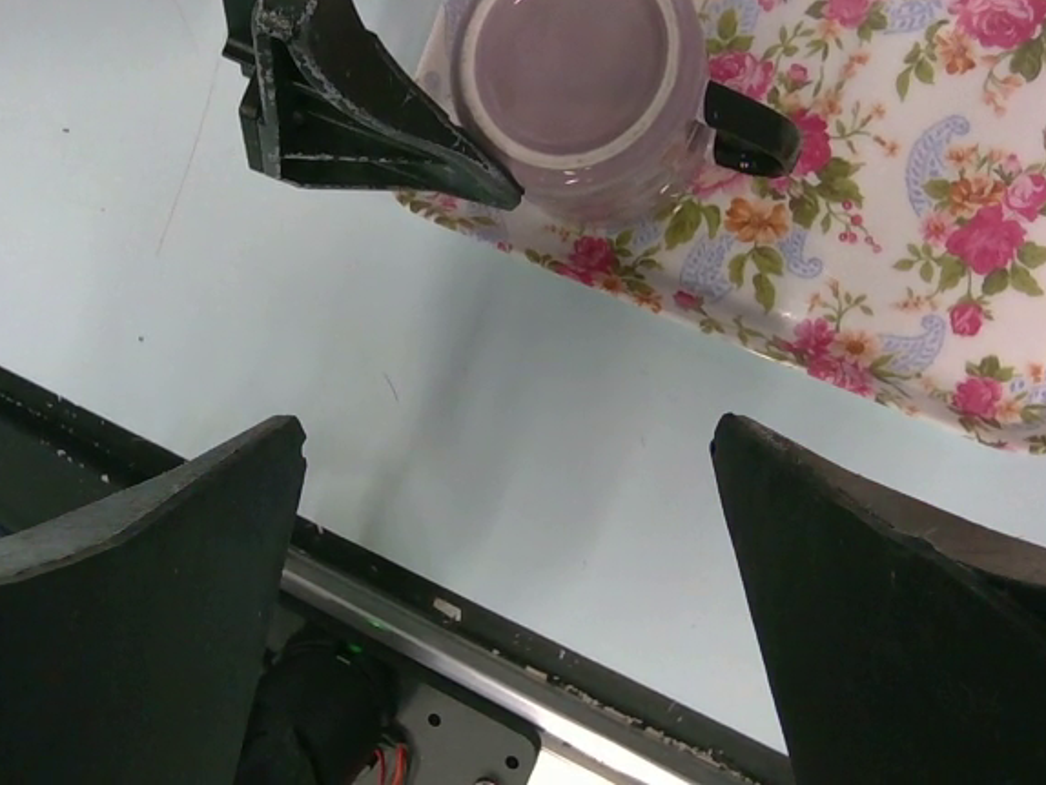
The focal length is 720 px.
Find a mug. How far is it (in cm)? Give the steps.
Position in the image: (584, 84)
Opposite edges: (510, 172), (699, 26)
Apparent span = √((699 - 510)² + (172 - 26)²) = 239 px
Real span ≈ 7.2 cm
Distance = focal length · real span / apparent span = 720 · 7.2 / 239 = 21.7 cm
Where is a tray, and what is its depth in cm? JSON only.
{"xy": [912, 270], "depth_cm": 27.8}
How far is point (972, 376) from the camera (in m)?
0.274
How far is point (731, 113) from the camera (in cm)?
23.5
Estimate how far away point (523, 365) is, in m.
0.321
